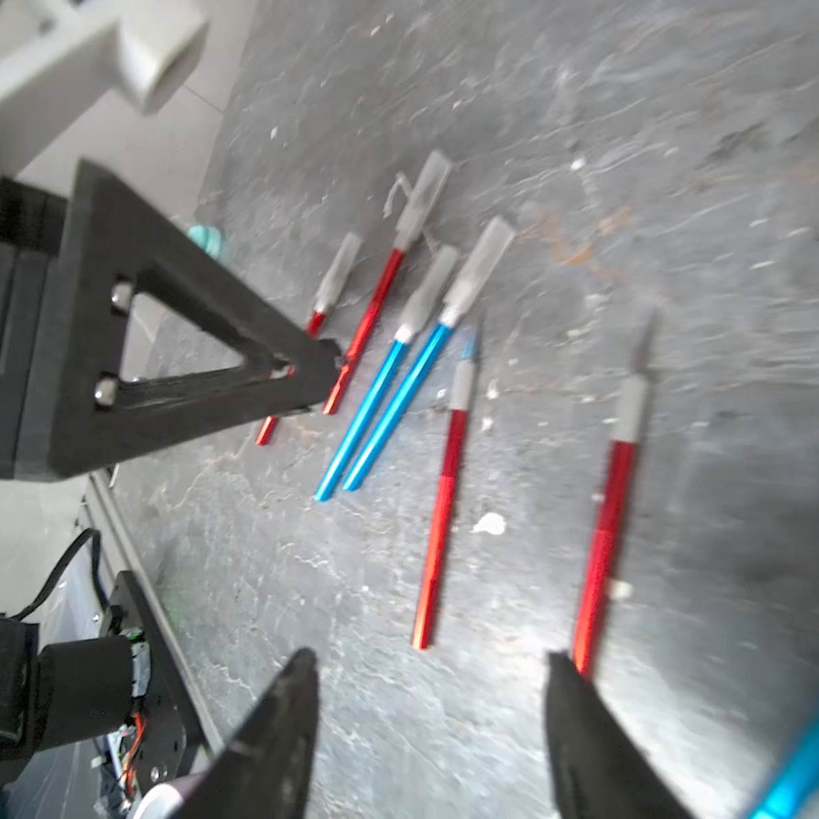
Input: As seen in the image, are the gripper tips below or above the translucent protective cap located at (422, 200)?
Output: below
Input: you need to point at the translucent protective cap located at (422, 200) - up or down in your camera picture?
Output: up
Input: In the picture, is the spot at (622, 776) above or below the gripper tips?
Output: below
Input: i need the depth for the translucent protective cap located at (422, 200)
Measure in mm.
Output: 239
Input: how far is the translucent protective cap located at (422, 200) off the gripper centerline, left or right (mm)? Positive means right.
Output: -10
